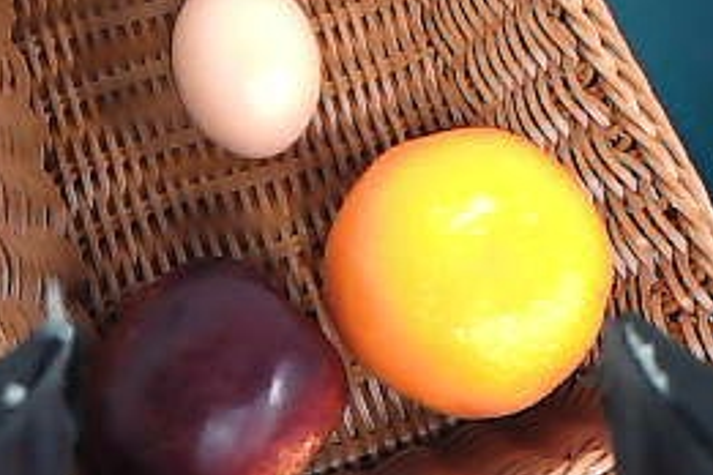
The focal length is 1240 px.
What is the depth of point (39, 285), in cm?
34.0
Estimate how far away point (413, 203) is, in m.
0.33
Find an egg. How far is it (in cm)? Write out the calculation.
Position in the image: (244, 34)
Edge pixels: (173, 64), (318, 64)
Size in the image = 318 - 173 = 145 px
Actual size ~ 4.3 cm
Depth = focal length * actual size / size in the image = 1240 * 4.3 / 145 = 36.8 cm
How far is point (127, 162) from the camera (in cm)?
38.5
